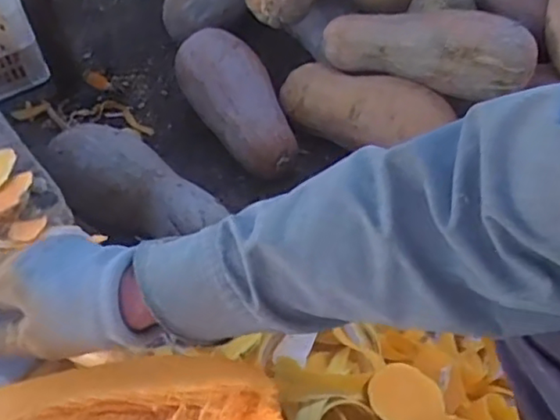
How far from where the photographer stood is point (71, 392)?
0.467 metres

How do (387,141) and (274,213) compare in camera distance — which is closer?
(274,213)

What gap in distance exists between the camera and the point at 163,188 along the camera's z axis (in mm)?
999

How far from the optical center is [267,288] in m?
0.412

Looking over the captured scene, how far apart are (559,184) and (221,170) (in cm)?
95.9

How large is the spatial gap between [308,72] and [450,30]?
10.94 inches

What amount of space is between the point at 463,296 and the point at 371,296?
59 millimetres

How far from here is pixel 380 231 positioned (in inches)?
14.86

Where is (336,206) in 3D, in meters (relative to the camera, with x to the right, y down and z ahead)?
(0.036, -0.002, 0.389)

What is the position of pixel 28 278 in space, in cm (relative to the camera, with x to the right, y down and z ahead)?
(-16.5, 4.6, 42.4)

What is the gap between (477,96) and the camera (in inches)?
40.60

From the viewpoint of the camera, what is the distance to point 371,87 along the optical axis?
3.670ft

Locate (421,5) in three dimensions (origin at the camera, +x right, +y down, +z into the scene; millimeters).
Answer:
(265, -381, 1140)

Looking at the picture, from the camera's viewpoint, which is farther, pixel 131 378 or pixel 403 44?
pixel 403 44

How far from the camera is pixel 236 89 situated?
1.162 metres

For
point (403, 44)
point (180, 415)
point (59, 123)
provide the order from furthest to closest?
point (59, 123) > point (403, 44) > point (180, 415)

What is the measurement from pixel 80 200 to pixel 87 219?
0.157 feet

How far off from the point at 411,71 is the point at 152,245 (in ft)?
2.554

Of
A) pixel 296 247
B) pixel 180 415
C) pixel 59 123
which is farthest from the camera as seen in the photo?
pixel 59 123

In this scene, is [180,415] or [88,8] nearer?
[180,415]

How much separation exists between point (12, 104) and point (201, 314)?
116.2cm

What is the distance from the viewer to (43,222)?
0.673 meters

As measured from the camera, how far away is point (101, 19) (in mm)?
1605
